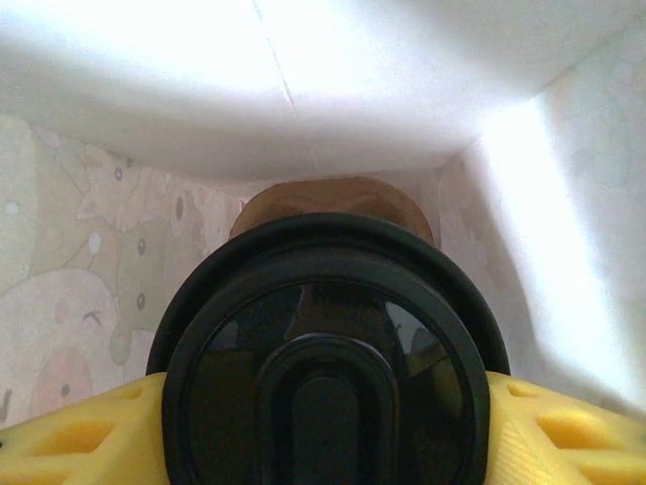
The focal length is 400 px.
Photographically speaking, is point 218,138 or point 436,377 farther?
point 218,138

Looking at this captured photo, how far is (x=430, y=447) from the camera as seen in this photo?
78mm

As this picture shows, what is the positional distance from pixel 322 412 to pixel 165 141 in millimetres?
89

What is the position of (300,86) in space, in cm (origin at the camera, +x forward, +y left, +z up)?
(8.7, 0.5, 3.5)

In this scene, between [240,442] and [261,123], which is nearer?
[240,442]

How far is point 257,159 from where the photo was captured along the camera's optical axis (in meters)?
0.135

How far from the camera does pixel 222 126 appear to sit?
108mm

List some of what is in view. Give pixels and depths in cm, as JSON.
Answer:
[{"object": "takeout coffee", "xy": [325, 333], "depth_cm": 7.7}]

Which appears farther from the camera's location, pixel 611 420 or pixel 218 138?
pixel 218 138

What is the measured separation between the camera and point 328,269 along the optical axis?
2.98 inches

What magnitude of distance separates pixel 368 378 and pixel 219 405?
0.030 meters

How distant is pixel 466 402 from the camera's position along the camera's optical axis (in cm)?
7.7

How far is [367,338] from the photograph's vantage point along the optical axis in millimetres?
77

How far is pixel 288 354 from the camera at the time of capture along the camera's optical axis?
0.252 feet

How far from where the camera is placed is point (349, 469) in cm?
7.8

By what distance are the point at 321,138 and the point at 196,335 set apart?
0.223ft

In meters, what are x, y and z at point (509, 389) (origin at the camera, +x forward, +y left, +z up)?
(0.082, -0.039, -0.030)

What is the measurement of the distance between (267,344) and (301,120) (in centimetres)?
5.9
